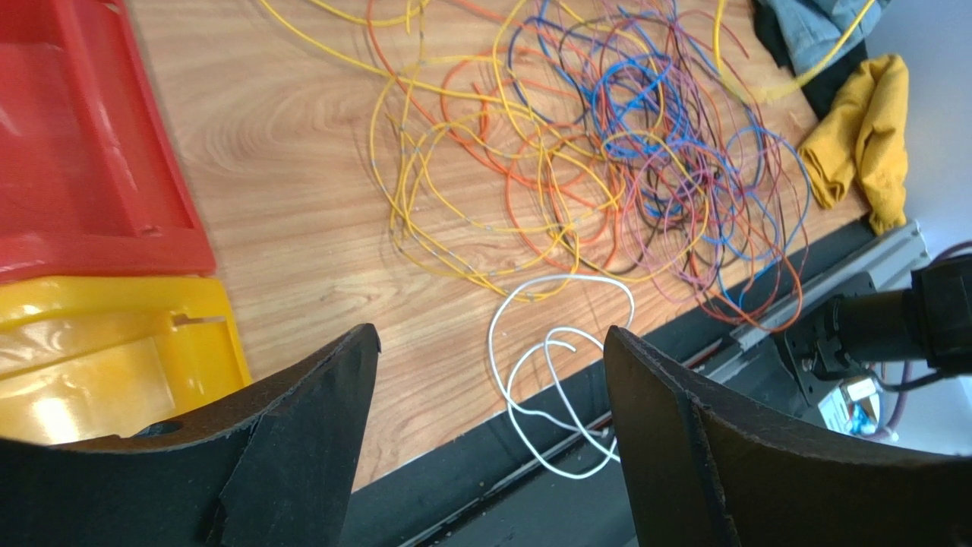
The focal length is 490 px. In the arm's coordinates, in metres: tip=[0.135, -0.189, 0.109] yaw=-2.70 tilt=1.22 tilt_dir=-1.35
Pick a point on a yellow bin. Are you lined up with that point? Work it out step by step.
Yellow bin: pixel (123, 354)
Going straight down, the gripper lands at: (379, 369)
Gap right in the picture ~ -0.099 m
Gap up in the picture ~ -0.002 m
Picture right, in the arm's axes = (cos(yaw), sin(yaw)) = (cos(-2.70), sin(-2.70)) = (-0.904, -0.427)
Picture up, in the arm's axes = (-sin(yaw), cos(yaw)) = (0.427, -0.904)
Move = gap right * picture right + gap up * picture up = -0.099 * (-0.904, -0.427) + (-0.002) * (0.427, -0.904) = (0.089, 0.044) m
New position = tip + move = (0.135, -0.189) + (0.089, 0.044) = (0.224, -0.145) m
Distance to move = sqrt(0.089**2 + 0.044**2) = 0.099 m
Lined up (within 0.02 m)? 0.099 >= 0.02, so no
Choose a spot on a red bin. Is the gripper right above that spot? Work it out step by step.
Red bin: pixel (76, 194)
Going straight down, the gripper lands at: (379, 369)
Gap right in the picture ~ -0.126 m
Gap up in the picture ~ 0.057 m
Picture right, in the arm's axes = (cos(yaw), sin(yaw)) = (cos(-2.70), sin(-2.70)) = (-0.904, -0.427)
Picture up, in the arm's axes = (-sin(yaw), cos(yaw)) = (0.427, -0.904)
Move = gap right * picture right + gap up * picture up = -0.126 * (-0.904, -0.427) + 0.057 * (0.427, -0.904) = (0.138, 0.002) m
New position = tip + move = (0.135, -0.189) + (0.138, 0.002) = (0.273, -0.187) m
Distance to move = sqrt(0.138**2 + 0.002**2) = 0.138 m
Lined up (within 0.02 m)? 0.138 >= 0.02, so no
